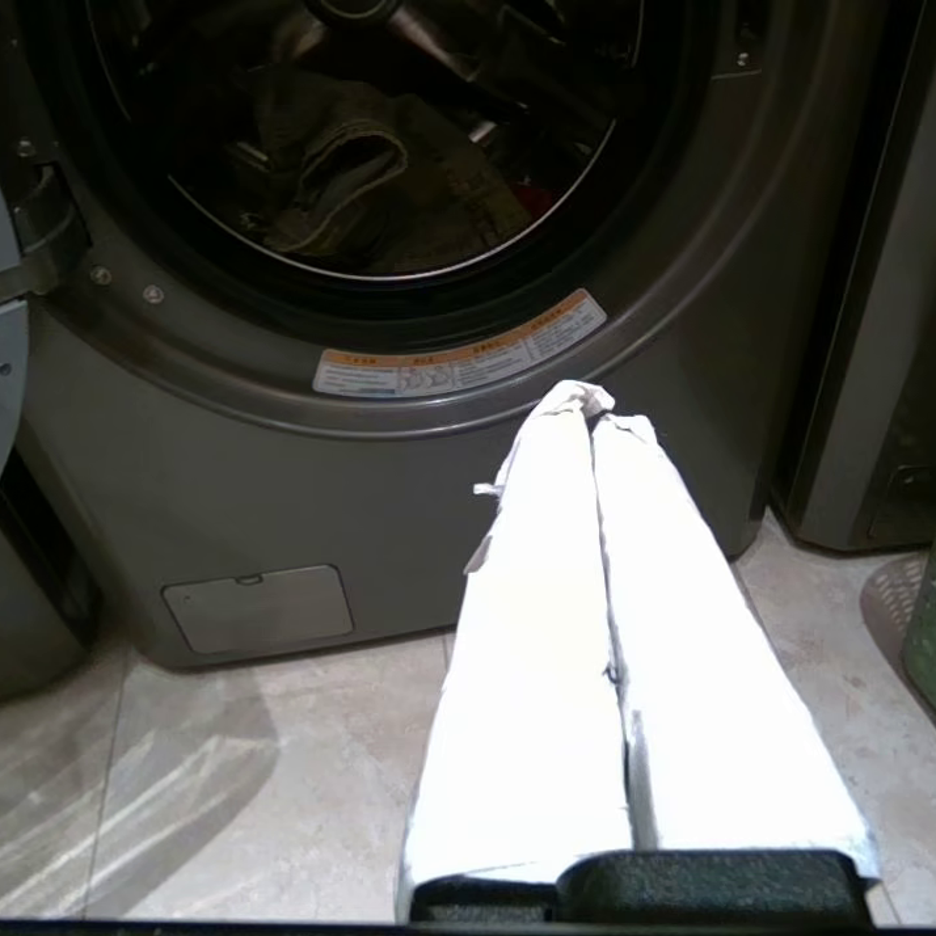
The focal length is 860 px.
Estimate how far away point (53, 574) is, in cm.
81.8
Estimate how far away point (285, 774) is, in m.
0.810
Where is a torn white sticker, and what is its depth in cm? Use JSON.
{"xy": [442, 371], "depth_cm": 71.3}
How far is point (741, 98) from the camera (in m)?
0.616
